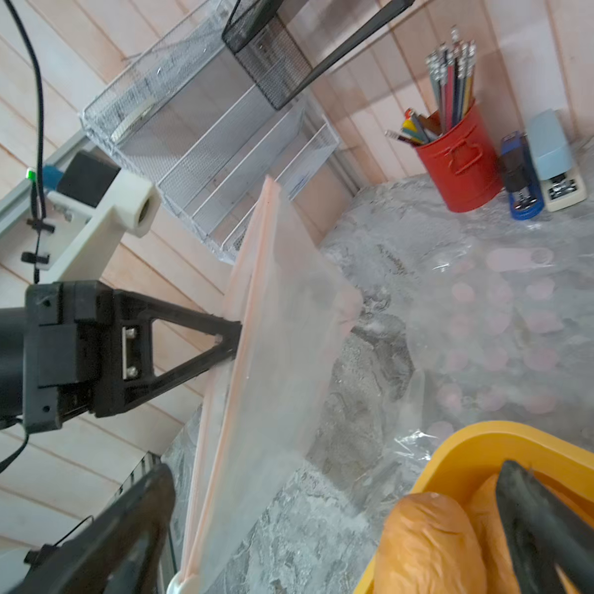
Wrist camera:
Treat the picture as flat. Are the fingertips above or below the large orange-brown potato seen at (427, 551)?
Above.
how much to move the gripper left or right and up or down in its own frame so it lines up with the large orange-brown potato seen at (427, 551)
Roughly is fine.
Right 5 centimetres, down 10 centimetres.
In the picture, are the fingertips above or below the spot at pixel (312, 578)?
Above.
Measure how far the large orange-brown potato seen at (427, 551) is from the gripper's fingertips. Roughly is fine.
12 centimetres.
